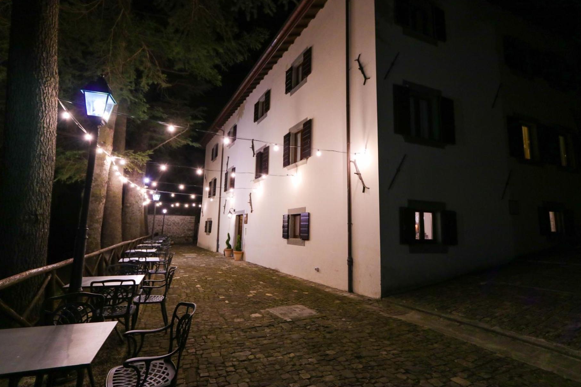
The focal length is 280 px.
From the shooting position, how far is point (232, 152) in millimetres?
16675

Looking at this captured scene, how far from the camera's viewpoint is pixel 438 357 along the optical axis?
12.1 ft

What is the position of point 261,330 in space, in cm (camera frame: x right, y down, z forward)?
(-46, 215, 448)

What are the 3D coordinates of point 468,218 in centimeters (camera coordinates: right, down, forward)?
(486, 68, 792)

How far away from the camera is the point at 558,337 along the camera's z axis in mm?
4113

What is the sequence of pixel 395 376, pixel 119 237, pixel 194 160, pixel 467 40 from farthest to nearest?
pixel 194 160 > pixel 119 237 > pixel 467 40 > pixel 395 376

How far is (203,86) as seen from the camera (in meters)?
15.9

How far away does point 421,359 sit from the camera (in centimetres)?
360

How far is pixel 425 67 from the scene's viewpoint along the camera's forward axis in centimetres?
785

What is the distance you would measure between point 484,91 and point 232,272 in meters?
10.0

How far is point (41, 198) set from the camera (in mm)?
3706

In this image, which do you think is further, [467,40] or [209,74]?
[209,74]

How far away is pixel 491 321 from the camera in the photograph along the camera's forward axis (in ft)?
15.9

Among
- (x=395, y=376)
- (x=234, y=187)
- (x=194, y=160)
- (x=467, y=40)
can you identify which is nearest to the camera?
(x=395, y=376)

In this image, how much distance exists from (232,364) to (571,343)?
177 inches

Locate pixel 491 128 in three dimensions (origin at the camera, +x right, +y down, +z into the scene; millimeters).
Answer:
(6186, -2001, 8893)

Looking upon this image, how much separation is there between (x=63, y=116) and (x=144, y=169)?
176 inches

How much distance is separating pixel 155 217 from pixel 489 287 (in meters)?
25.1

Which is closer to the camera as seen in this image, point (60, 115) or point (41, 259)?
point (41, 259)

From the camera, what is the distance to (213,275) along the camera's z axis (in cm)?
915

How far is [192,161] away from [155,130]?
1114 centimetres

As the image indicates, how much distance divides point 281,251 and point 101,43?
8249 mm

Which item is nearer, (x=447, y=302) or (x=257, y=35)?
(x=447, y=302)
